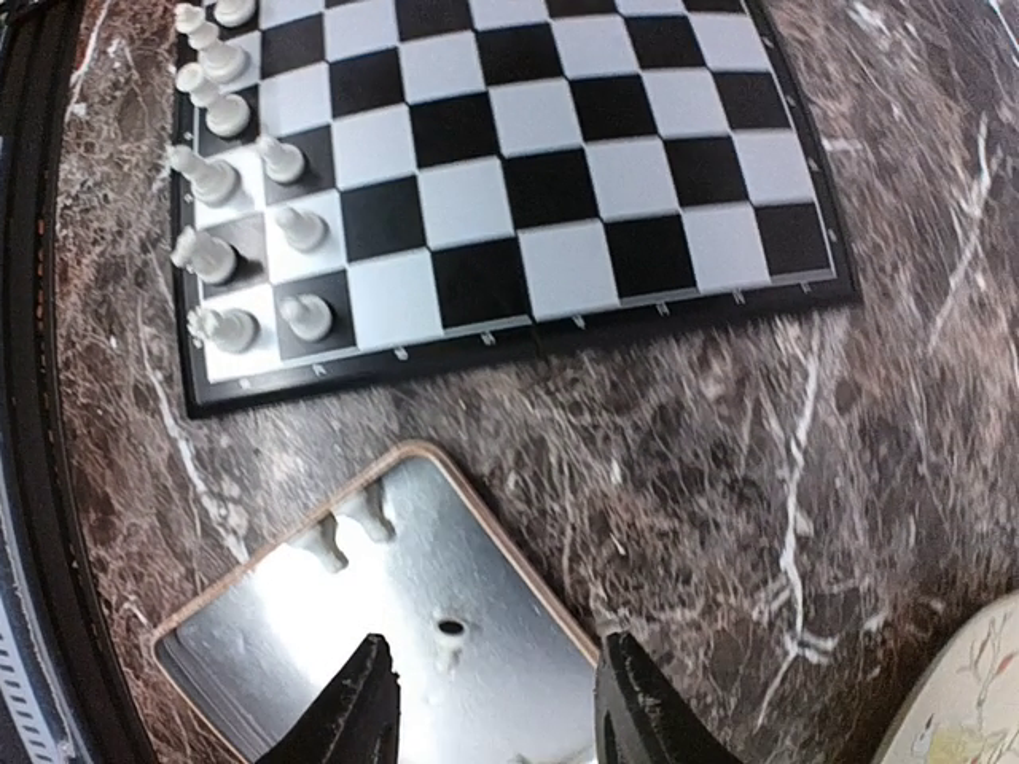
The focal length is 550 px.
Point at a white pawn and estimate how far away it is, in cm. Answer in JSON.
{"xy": [306, 314], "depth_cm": 18.2}
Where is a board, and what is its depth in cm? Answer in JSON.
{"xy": [543, 175], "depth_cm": 19.5}
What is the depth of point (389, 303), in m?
0.195
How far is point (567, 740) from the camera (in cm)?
20.4
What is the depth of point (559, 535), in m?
0.208
